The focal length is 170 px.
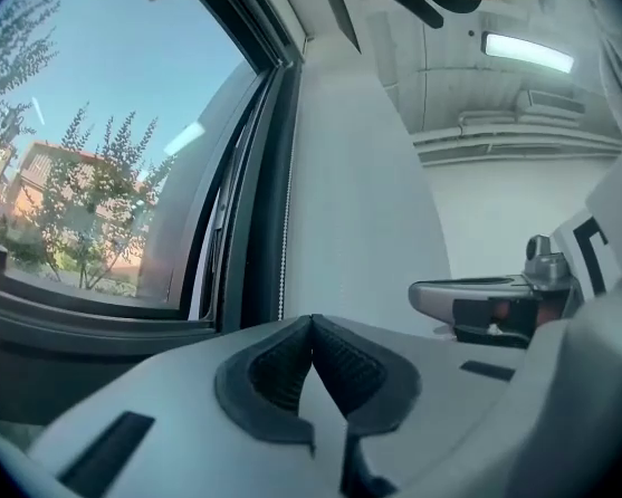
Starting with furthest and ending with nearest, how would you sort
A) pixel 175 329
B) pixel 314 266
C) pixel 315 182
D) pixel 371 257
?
pixel 315 182 → pixel 314 266 → pixel 371 257 → pixel 175 329

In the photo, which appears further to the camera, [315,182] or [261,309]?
[315,182]

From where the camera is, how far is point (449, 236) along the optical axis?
1.38 metres

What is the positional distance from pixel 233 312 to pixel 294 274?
10.1cm

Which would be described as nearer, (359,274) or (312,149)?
(359,274)

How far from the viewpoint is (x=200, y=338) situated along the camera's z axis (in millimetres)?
153

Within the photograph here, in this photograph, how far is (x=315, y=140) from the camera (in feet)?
1.00

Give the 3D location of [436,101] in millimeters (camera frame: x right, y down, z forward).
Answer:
(1244, -1417, 1062)

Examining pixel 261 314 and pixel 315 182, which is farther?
pixel 315 182

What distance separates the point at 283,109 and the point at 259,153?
0.18 metres

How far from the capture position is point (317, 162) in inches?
11.34

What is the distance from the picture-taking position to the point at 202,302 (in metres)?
0.26

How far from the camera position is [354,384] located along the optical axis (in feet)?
0.23

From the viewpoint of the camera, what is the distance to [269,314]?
8.47 inches

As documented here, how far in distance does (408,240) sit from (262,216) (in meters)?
0.21

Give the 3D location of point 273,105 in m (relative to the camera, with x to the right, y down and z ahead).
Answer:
(-0.090, -0.341, 0.315)

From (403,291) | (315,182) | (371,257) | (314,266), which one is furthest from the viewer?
(315,182)

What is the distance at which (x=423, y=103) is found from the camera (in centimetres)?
112.3

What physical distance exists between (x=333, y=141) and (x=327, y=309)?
297mm

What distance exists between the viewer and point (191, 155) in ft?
0.90

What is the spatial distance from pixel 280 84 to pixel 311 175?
0.36 m

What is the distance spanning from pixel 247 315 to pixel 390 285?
196 millimetres

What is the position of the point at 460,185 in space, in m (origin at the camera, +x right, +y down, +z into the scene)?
(1.639, -0.656, 1.410)
